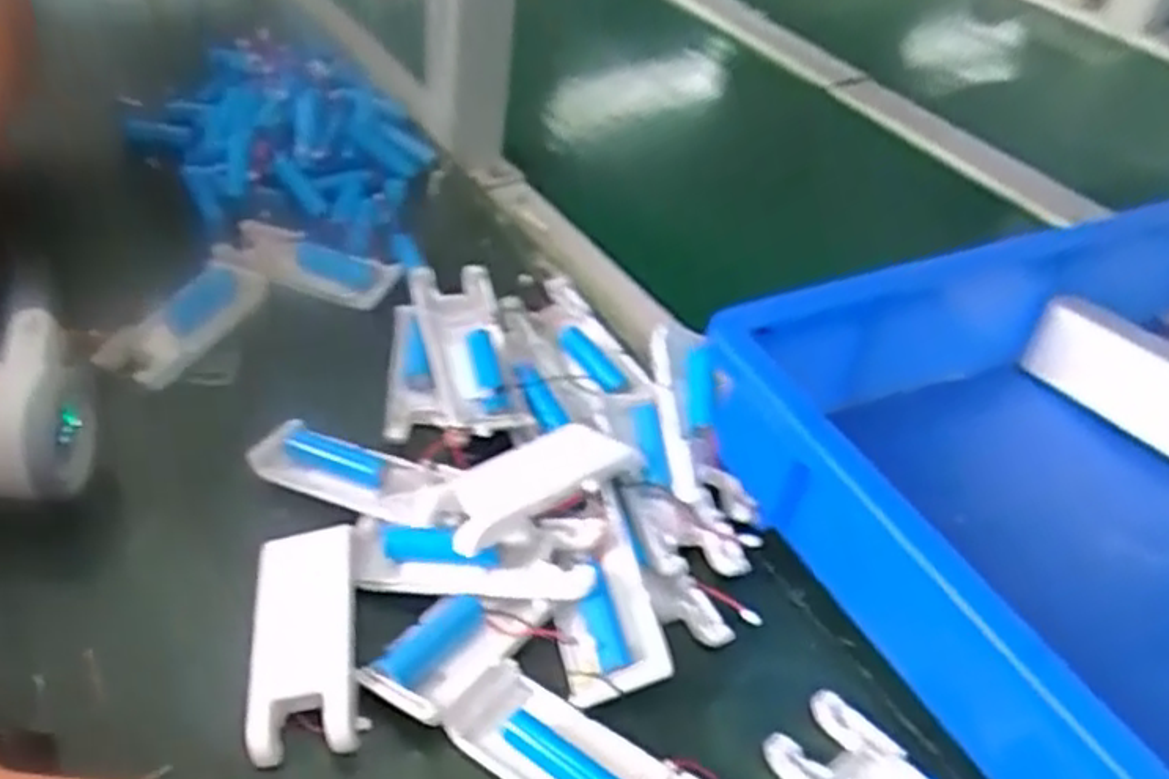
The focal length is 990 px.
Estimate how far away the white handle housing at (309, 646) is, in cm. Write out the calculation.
Opposite edges: (273, 539), (277, 766)
Actual size ≈ 9.1 cm
Apparent size = √((277 - 273)² + (766 - 539)²) = 227 px
Distance from the camera = focal length × actual size / apparent size = 990 × 9.1 / 227 = 39.7 cm
